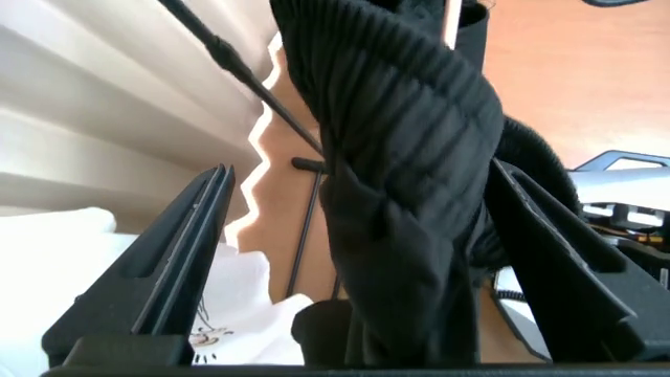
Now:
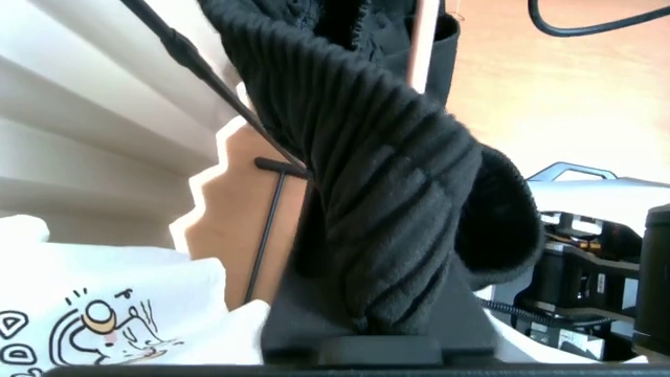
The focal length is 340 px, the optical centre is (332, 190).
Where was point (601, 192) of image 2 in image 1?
[660, 180]
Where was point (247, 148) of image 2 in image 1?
[285, 147]
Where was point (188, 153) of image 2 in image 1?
[235, 153]
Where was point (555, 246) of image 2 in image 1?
[609, 240]
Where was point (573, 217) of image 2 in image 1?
[628, 208]
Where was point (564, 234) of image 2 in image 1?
[619, 227]
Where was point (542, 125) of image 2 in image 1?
[591, 112]
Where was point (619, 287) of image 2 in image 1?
out of view
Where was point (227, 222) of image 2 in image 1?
[269, 221]
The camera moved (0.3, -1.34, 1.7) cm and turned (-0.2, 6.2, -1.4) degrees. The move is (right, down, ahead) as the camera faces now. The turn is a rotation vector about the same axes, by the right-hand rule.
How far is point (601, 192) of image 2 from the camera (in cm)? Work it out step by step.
Same point in image 1: (660, 180)
Lens distortion: small
Without the rotation = (660, 180) rotated by (0.2, -6.2, 1.4) degrees = (596, 187)
Disparity in x = 596 - 601 = -5 px, too small to triangulate
Estimated depth ≈ 91.6 cm
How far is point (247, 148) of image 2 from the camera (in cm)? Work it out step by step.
Same point in image 1: (285, 147)
Lens distortion: small
Without the rotation = (285, 147) rotated by (0.2, -6.2, 1.4) degrees = (248, 143)
Disparity in y = 143 - 148 = -5 px, too small to triangulate
Estimated depth ≈ 130.7 cm
